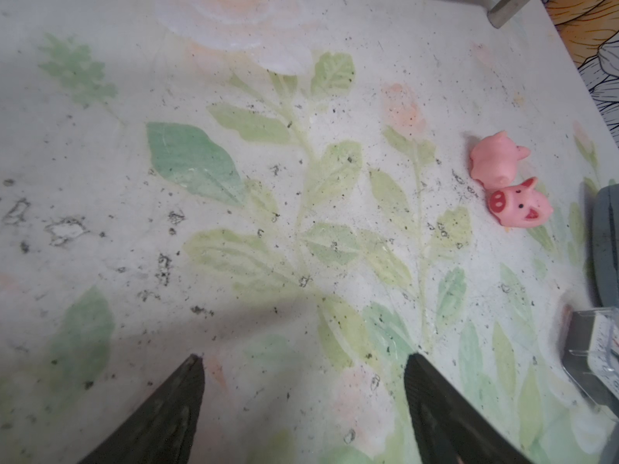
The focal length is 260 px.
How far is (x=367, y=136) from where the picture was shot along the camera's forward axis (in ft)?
0.588

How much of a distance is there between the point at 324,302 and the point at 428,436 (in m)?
0.066

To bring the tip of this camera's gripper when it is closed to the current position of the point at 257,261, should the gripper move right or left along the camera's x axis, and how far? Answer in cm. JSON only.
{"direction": "left", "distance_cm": 2.3}

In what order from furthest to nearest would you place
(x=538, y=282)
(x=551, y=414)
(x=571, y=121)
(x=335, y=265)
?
(x=571, y=121)
(x=538, y=282)
(x=551, y=414)
(x=335, y=265)

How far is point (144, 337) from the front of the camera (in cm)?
10.1

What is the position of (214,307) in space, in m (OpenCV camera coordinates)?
(-0.042, 0.031, 0.114)

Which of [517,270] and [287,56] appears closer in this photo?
[287,56]

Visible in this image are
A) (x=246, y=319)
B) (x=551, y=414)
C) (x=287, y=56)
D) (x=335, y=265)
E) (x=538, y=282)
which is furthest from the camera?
(x=538, y=282)

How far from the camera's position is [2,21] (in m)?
0.105

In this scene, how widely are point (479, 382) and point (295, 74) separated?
21.8 centimetres

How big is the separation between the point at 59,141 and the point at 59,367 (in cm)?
8.1

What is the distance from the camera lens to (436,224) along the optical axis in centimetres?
18.8

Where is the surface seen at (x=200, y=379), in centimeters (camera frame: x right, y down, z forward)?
(-3.9, 4.9, 9.3)

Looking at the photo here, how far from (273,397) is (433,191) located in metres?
0.165

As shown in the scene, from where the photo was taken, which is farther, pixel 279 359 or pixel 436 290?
pixel 436 290

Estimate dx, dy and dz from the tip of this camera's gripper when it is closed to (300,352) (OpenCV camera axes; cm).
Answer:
(-0.3, 0.5, 2.9)

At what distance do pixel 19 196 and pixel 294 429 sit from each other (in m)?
0.139

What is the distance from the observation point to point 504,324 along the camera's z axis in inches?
7.57

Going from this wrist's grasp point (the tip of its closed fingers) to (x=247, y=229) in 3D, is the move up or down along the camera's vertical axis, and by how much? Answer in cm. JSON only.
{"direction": "up", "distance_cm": 4.9}

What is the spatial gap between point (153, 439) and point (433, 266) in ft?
0.544

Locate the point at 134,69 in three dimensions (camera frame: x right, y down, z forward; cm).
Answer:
(-8.5, -7.4, 12.3)

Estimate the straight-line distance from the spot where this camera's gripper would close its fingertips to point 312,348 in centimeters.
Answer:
3.3

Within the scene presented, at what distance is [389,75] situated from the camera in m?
0.207

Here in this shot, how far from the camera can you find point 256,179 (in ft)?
0.448

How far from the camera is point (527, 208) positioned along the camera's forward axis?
0.201m

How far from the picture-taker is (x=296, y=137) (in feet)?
0.505

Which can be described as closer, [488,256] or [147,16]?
[147,16]
